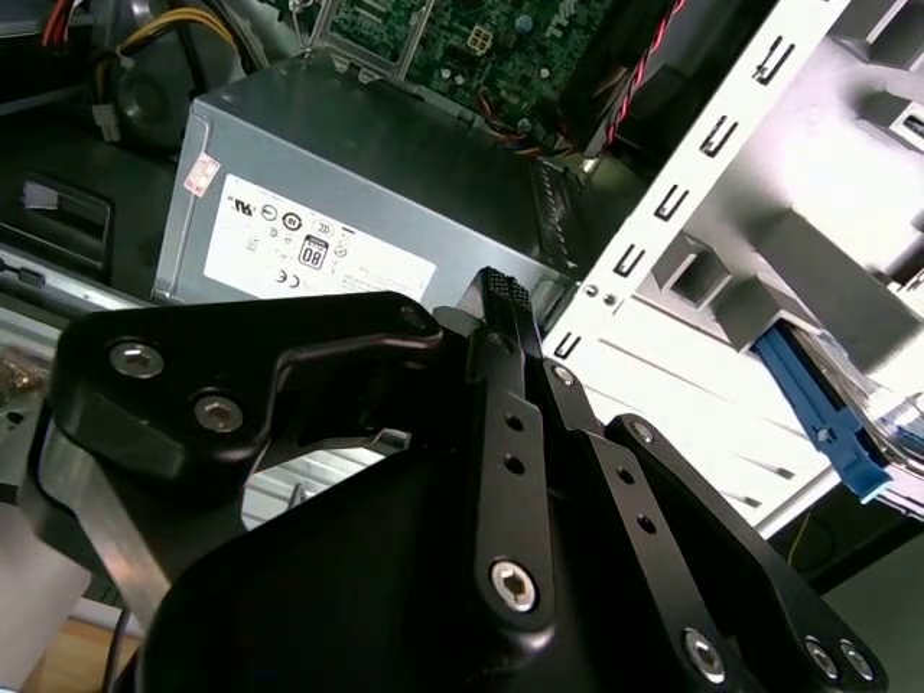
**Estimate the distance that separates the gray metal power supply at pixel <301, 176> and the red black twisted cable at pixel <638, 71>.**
Taking depth into account, the gray metal power supply at pixel <301, 176> and the red black twisted cable at pixel <638, 71> are 11 centimetres apart.

